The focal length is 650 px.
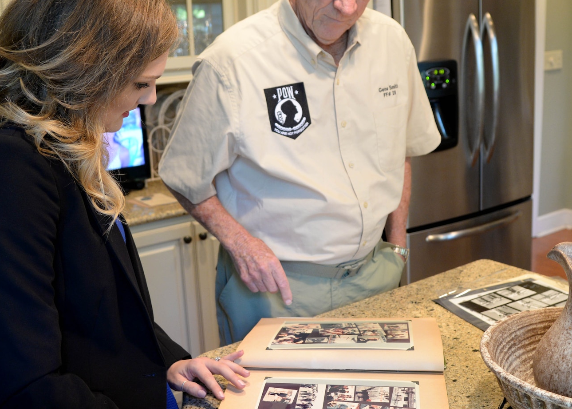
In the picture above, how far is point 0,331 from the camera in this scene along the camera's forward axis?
732 millimetres

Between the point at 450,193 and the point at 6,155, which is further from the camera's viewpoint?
the point at 450,193

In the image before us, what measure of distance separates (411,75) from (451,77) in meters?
1.14

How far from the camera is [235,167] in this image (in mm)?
1467

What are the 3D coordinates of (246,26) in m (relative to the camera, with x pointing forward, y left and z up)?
(1.48, 0.09, 0.41)

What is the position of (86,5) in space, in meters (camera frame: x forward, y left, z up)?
(0.82, 0.25, 0.25)

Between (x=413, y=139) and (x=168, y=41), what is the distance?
967 mm

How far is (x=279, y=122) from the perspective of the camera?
1.44m

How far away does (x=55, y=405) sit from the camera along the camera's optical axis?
2.47 feet

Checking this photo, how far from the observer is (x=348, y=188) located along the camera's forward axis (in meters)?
1.48

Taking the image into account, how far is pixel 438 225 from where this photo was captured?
9.35 ft

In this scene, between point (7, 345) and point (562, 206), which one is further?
point (562, 206)

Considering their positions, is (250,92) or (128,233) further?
(250,92)

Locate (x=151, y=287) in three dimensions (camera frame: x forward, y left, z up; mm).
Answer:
(2497, 511, -318)

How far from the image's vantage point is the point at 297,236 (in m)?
1.45

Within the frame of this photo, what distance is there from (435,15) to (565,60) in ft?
7.85

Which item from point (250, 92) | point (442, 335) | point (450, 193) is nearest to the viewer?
point (442, 335)

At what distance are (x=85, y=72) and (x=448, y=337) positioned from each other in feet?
2.48

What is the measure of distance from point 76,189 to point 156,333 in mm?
358

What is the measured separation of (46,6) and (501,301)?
3.18 feet

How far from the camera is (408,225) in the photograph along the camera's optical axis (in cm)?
277

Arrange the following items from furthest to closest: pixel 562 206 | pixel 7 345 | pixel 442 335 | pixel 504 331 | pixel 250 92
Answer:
pixel 562 206 → pixel 250 92 → pixel 442 335 → pixel 504 331 → pixel 7 345

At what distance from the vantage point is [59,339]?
2.55 ft
